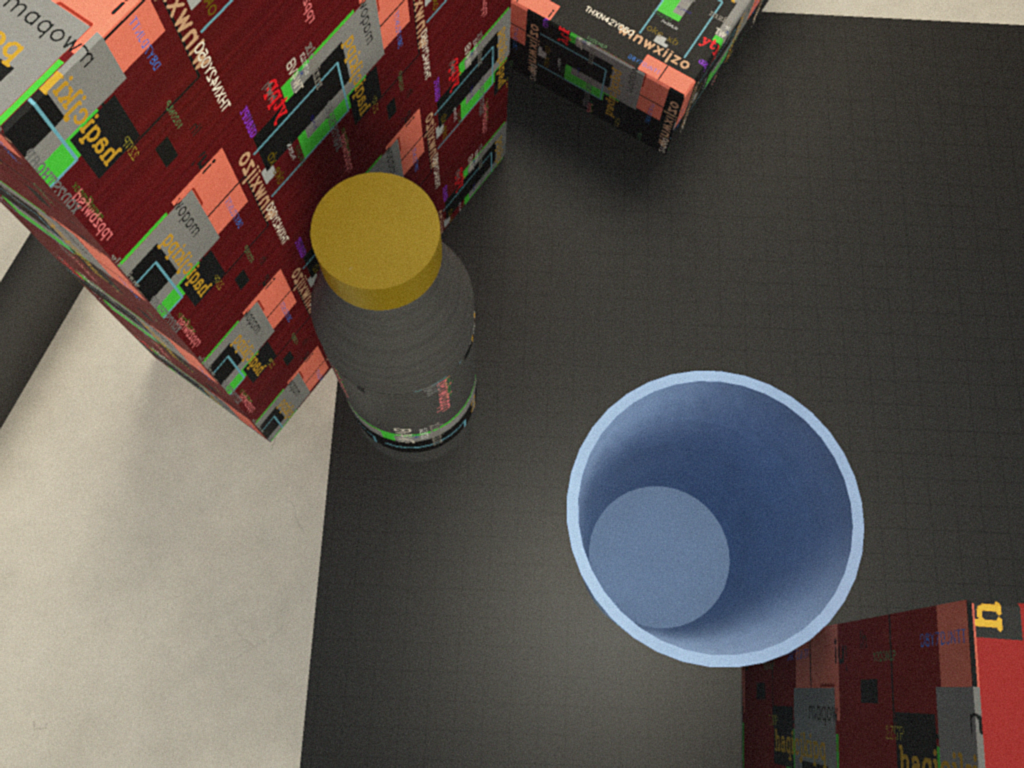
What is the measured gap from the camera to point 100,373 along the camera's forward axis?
366mm

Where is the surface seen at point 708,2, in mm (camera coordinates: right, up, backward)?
(75, 145, -373)

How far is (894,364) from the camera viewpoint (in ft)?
1.233

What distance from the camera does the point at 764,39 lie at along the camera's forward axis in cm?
41.8

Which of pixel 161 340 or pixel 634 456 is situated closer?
pixel 161 340

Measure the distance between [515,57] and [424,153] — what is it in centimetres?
10.3

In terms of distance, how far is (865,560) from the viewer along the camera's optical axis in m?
0.353

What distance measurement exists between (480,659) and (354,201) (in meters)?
0.178

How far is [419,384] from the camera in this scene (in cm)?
27.3

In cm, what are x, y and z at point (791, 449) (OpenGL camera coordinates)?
(8.1, -1.9, -28.6)

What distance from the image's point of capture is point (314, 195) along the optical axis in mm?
270

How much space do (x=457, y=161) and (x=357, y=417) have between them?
0.325 ft

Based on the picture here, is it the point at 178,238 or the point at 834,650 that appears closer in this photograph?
the point at 178,238

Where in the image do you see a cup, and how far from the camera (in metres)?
(715, 519), 0.352 metres

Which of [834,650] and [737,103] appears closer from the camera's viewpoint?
[834,650]

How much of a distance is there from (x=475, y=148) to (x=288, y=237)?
0.112m

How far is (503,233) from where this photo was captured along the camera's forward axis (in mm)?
388

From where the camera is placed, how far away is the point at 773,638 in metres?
0.262
